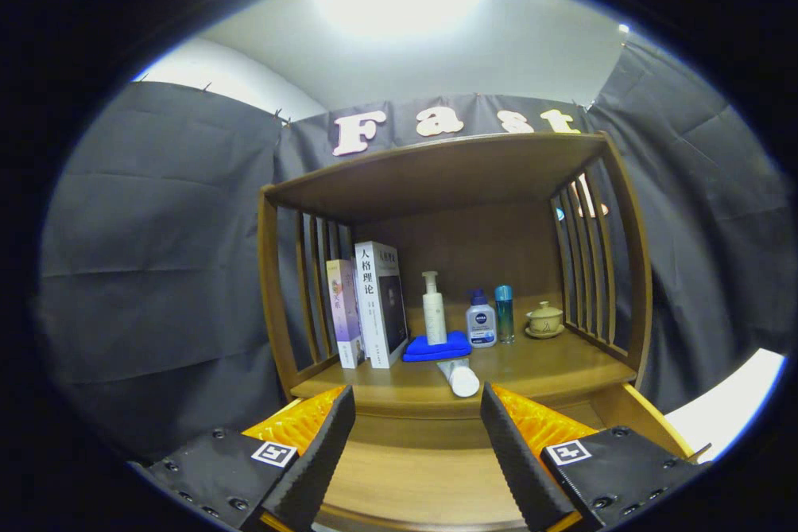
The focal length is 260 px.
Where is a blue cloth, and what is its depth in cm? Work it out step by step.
Pixel: (456, 349)
Edge pixels: (405, 351), (468, 342)
Span in the image = √((468 - 405)² + (351 - 342)²) = 64 px
Real span ≈ 12.4 cm
Distance = focal length · real span / span in the image = 260 · 12.4 / 64 = 50.4 cm
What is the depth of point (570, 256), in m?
0.53
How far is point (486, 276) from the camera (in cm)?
61.4
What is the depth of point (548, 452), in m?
0.07
